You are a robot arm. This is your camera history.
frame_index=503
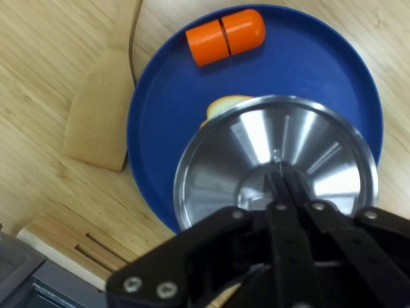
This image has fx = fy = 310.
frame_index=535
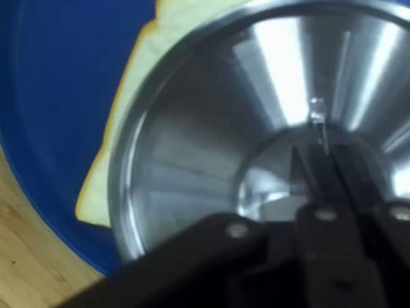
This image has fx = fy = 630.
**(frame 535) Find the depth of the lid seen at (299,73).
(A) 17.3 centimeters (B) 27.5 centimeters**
A

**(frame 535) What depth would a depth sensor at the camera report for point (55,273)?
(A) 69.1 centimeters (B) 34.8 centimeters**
B

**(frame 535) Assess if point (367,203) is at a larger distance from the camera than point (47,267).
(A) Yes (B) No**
B

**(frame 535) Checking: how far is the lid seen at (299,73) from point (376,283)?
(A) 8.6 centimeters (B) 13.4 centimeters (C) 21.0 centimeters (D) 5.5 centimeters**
A

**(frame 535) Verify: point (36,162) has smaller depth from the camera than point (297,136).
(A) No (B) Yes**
A

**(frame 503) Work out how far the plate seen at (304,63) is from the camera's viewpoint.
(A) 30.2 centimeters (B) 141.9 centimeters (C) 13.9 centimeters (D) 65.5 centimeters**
A

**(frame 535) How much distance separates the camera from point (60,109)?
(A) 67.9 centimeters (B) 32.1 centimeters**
B

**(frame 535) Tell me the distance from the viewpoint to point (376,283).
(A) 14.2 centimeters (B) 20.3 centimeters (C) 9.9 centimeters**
C

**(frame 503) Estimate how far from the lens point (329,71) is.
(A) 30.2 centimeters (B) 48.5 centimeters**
A

